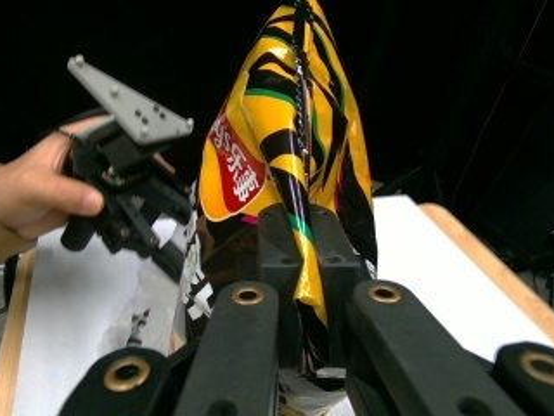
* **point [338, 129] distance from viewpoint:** 13 cm
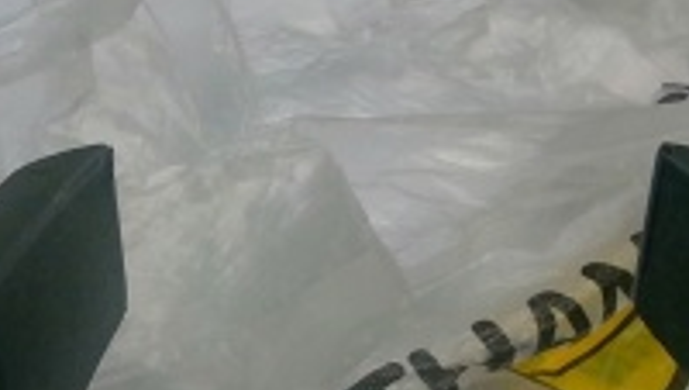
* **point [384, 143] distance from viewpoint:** 18 cm
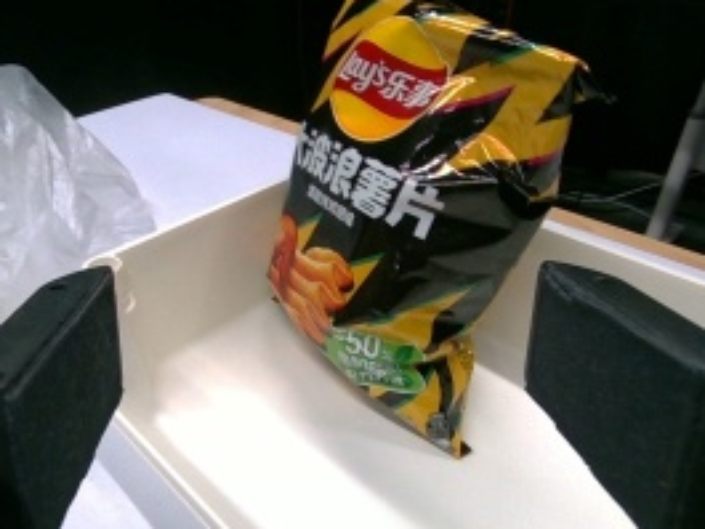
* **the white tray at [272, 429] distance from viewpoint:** 29 cm
